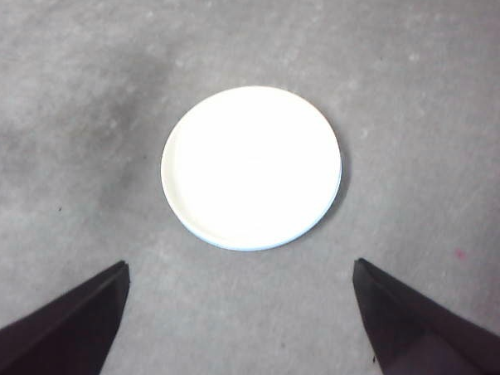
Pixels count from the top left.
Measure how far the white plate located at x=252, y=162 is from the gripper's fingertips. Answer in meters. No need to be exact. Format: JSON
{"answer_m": 0.33}
